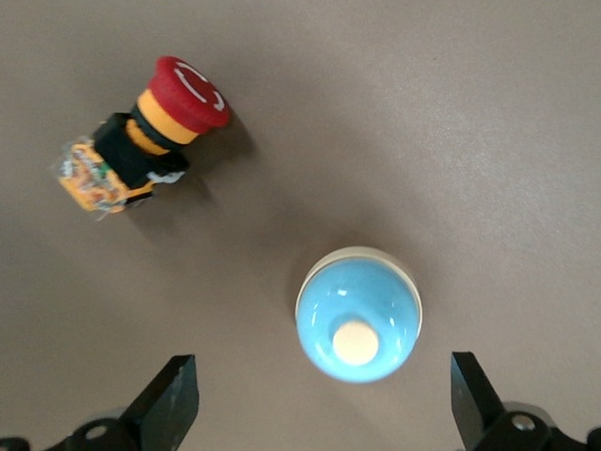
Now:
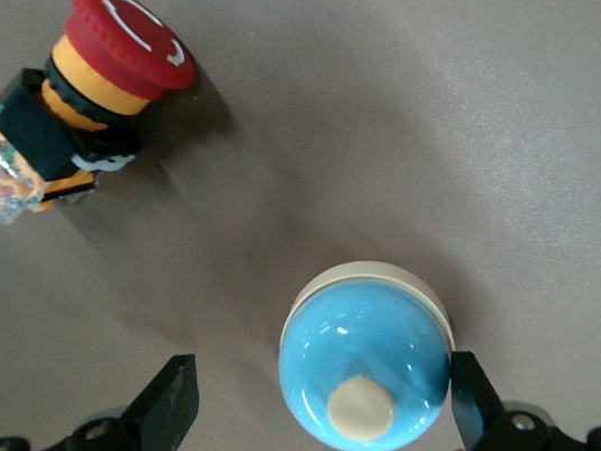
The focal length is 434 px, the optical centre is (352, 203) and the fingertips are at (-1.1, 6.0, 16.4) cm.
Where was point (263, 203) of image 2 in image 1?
[276, 205]
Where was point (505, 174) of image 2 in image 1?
[447, 184]
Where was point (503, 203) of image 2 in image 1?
[447, 204]
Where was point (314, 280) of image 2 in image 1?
[320, 261]
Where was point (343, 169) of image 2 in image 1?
[334, 180]
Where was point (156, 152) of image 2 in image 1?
[199, 169]
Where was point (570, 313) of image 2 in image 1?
[497, 283]
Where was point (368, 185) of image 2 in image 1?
[352, 192]
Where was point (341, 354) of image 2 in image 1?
[342, 307]
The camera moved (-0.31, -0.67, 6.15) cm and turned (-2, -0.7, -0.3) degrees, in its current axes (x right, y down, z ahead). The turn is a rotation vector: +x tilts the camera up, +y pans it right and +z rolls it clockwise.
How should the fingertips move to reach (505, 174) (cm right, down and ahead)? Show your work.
Match in image 1: (447, 184)
Lens distortion: small
With the camera's turn undone = (447, 184) rotated by (2, 0.7, 0.3) degrees = (453, 169)
Parallax in x = 453 - 505 = -52 px
Pixels from centre = 453 - 352 = 101 px
Depth = (focal length * move right - pixels from centre * move ahead) / parallax = (434 * (-0.31) - 101 * 6.15) / (-52) = (-134.54 - 621.15) / (-52) = -755.69 / (-52) = 14.5 cm
Right of the camera = (x - centre x) * depth / focal length = (505 - 352) * 14.5 / 434 = 5.1 cm
Down from the camera = (y - centre y) * depth / focal length = (174 - 203) * 14.5 / 434 = -1.0 cm
Offset = (right, down, depth) - fingertips = (5.1, -1.0, 14.5) - (-1.1, 6.0, 16.4) = (6.2, -7.0, -1.9) cm
Between the fingers? no
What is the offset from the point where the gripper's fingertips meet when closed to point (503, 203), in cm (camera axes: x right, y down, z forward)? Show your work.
Match in image 1: (447, 204)
Lens distortion: small
With the camera's turn undone = (447, 204) rotated by (2, 0.7, 0.3) degrees = (453, 189)
Parallax in x = 453 - 503 = -50 px
Pixels from centre = 453 - 352 = 101 px
Depth = (focal length * move right - pixels from centre * move ahead) / parallax = (434 * (-0.31) - 101 * 6.15) / (-50) = (-134.54 - 621.15) / (-50) = -755.69 / (-50) = 15.1 cm
Right of the camera = (x - centre x) * depth / focal length = (503 - 352) * 15.1 / 434 = 5.3 cm
Down from the camera = (y - centre y) * depth / focal length = (203 - 203) * 15.1 / 434 = 0.0 cm
Offset = (right, down, depth) - fingertips = (5.3, 0.0, 15.1) - (-1.1, 6.0, 16.4) = (6.4, -6.0, -1.3) cm
Between the fingers? no
